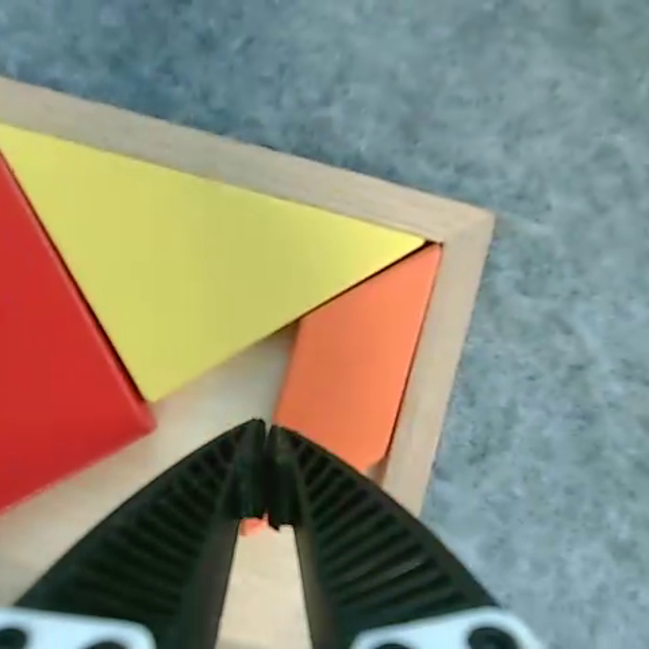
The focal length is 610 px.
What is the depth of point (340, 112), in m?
0.141
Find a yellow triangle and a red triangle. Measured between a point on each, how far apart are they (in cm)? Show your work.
Yellow triangle: pixel (189, 267), depth ≈ 12.8 cm
Red triangle: pixel (25, 398), depth ≈ 12.6 cm
Gap across the image ≈ 4.3 cm
Depth gap = 12.8 - 12.6 = 0.2 cm
Total distance = √(gap across the image² + depth gap²) = √(4.3² + 0.2²) = 4.3 cm
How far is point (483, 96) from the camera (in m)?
0.143
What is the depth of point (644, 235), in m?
0.144
